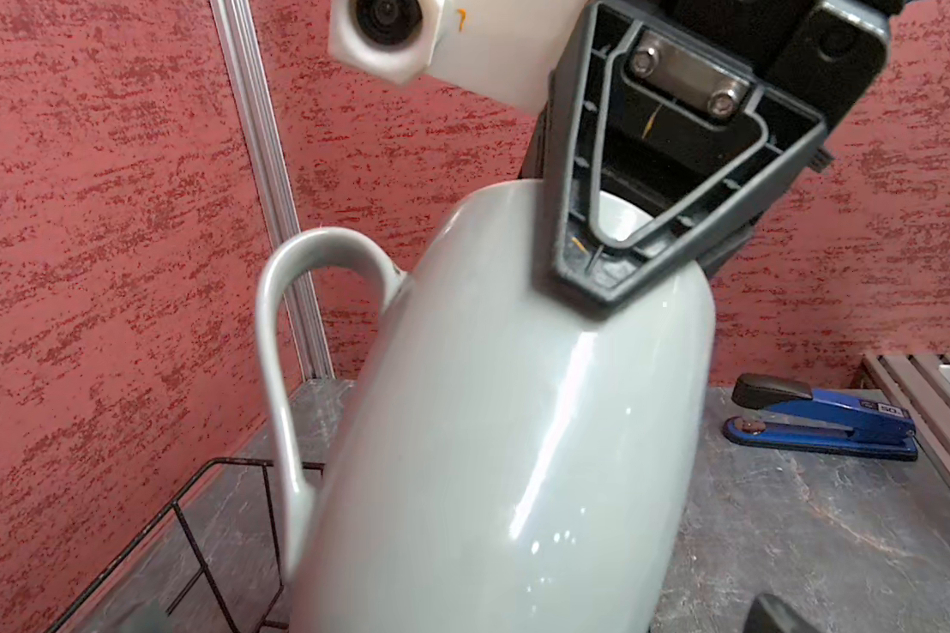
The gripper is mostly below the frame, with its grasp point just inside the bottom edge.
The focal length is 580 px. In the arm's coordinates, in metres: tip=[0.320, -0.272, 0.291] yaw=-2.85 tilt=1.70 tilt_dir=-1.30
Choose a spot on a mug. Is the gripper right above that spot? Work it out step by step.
Mug: pixel (480, 537)
Spot straight below the gripper: (455, 626)
Gap right in the picture ≈ 0.006 m
Gap up in the picture ≈ 0.003 m
Picture right, in the arm's axes = (cos(yaw), sin(yaw)) = (cos(-2.85), sin(-2.85)) = (-0.958, -0.287)
Picture up, in the arm's axes = (-sin(yaw), cos(yaw)) = (0.287, -0.958)
Move = gap right × picture right + gap up × picture up = 0.006 × (-0.958, -0.287) + 0.003 × (0.287, -0.958) = (-0.005, -0.005) m
New position = tip + move = (0.320, -0.272) + (-0.005, -0.005) = (0.315, -0.277) m
Distance to move = √((-0.005)² + (-0.005)²) = 0.007 m
Lined up (within 0.02 m)? 0.007 < 0.02, so yes
